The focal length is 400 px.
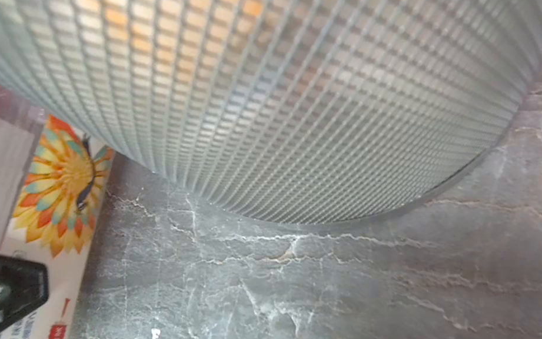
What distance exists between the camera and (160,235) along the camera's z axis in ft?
0.673

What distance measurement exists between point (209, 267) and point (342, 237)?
0.065m

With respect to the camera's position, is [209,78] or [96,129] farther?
[96,129]

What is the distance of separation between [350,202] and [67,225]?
132 mm

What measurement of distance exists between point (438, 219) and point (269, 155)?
9.9 cm

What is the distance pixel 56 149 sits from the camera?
0.188 m

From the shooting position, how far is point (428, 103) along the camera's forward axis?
100 millimetres

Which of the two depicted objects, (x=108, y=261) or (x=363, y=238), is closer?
(x=363, y=238)

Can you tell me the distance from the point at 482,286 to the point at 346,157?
0.298 feet

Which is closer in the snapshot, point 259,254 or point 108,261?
point 259,254

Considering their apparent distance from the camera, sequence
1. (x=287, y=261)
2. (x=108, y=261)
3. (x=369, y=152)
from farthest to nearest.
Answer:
1. (x=108, y=261)
2. (x=287, y=261)
3. (x=369, y=152)

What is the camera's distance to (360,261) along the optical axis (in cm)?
17.1

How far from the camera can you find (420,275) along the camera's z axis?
0.528ft

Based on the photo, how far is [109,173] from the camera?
227 millimetres

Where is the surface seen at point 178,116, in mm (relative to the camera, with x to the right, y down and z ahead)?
(-20, -11, 92)

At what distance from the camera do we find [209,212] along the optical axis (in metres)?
0.203

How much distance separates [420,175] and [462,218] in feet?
0.149

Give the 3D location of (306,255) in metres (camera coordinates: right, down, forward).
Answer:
(0.017, 0.037, 0.179)

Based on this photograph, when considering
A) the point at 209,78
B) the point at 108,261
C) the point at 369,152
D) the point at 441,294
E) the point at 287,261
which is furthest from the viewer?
the point at 108,261

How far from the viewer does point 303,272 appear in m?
0.177

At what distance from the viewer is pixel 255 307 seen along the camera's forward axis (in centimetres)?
17.8

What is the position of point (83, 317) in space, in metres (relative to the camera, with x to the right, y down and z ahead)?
(-0.091, 0.069, 0.202)
